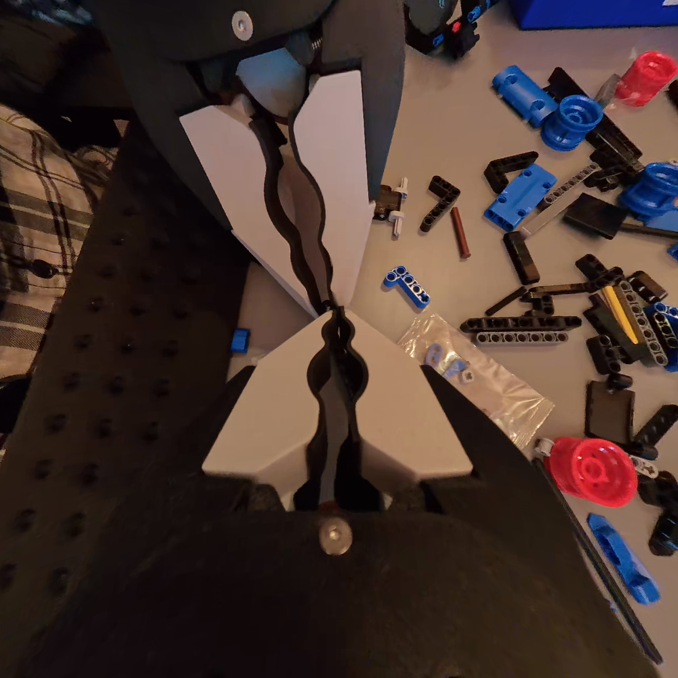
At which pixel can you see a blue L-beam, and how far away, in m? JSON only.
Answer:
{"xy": [407, 285], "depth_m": 0.181}

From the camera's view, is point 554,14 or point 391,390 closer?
point 391,390

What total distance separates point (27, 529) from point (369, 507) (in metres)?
0.16

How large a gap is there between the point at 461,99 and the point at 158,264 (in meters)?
0.27

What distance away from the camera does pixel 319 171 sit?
4.22 inches

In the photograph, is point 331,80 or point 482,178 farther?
point 482,178

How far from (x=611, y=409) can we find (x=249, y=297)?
227 millimetres

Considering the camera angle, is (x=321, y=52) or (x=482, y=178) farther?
(x=482, y=178)

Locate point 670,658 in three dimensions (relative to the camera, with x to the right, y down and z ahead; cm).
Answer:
(15.7, 15.1, 13.5)

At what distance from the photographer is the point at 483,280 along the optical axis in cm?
19.1

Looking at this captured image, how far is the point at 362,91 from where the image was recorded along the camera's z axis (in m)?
0.09

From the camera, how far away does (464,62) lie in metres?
0.25

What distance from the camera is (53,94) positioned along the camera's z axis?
359mm

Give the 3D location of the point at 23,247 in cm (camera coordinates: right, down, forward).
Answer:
(-18.2, -5.3, 16.4)

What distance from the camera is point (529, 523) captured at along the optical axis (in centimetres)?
5.5

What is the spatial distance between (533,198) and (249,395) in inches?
9.10

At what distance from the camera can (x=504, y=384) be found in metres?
0.17

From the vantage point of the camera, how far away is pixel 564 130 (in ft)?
0.69
